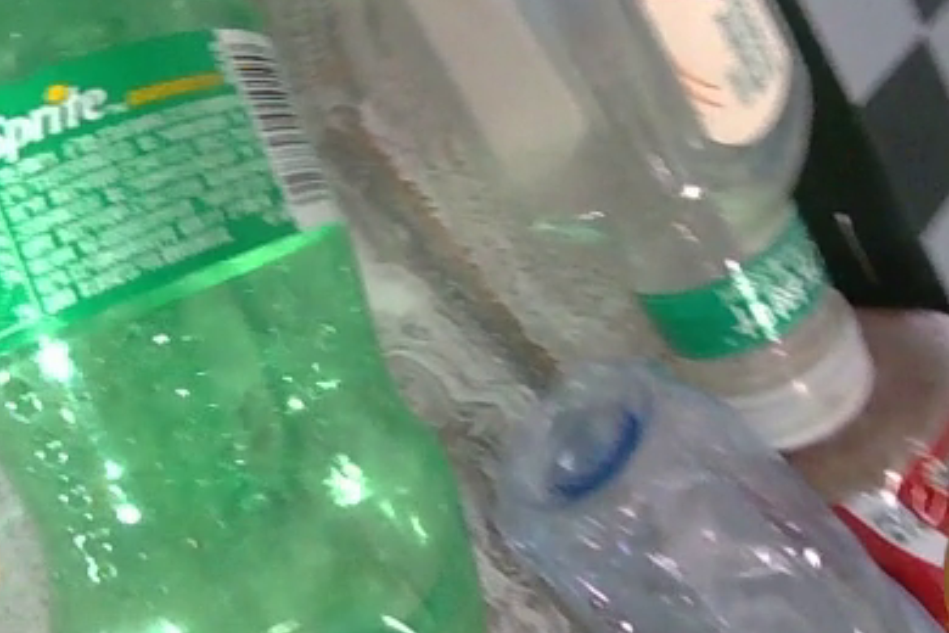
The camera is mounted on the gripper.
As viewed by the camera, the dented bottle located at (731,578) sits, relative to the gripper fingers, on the right.
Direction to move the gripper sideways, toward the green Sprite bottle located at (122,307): left.
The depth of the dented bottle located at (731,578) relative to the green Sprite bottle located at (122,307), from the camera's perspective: farther.
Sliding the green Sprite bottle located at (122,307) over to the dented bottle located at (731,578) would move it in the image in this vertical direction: down.
